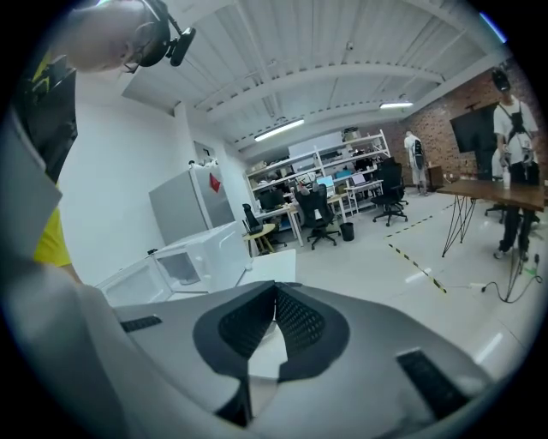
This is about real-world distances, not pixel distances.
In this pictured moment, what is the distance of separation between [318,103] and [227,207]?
313.7 centimetres

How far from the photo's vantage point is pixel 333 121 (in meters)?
2.984

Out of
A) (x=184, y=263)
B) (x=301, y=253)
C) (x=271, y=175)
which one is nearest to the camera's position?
(x=184, y=263)

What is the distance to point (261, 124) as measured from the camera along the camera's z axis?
2.788 meters

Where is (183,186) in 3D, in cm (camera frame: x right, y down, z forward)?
(-69.9, -23.4, 84.7)

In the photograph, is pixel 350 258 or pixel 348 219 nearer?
pixel 350 258

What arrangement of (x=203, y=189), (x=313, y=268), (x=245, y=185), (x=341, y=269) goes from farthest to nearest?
(x=245, y=185), (x=313, y=268), (x=341, y=269), (x=203, y=189)

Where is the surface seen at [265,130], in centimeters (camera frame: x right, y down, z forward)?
(-30.3, -234.8, 313.0)

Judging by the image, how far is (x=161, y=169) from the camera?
1.104 meters

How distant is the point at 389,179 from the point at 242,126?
3.285 m

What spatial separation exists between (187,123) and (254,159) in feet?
9.484

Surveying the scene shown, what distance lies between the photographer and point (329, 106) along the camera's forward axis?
8.334ft

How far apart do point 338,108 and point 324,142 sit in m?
1.166

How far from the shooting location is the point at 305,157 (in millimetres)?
3120

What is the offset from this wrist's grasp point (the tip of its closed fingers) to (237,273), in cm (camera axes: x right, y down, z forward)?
(-17.3, 21.1, 45.9)

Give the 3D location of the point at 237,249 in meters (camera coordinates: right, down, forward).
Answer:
(-0.191, 0.156, 0.619)

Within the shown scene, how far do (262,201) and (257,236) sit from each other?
6.002 ft

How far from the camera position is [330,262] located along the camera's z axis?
1.638 meters

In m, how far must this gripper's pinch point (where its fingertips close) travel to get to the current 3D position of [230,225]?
0.558

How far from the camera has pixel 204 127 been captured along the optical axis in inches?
66.17

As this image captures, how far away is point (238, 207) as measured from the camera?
2252mm

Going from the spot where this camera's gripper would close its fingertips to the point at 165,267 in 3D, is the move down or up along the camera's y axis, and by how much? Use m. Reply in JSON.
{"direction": "down", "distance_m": 0.219}

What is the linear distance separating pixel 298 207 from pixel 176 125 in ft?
7.449

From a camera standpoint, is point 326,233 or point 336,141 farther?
point 336,141

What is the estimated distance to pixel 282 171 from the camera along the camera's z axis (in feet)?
11.185

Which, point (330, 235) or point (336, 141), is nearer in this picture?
point (330, 235)

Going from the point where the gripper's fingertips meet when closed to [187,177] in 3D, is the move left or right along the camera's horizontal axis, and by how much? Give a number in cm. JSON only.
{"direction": "left", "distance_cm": 65.7}
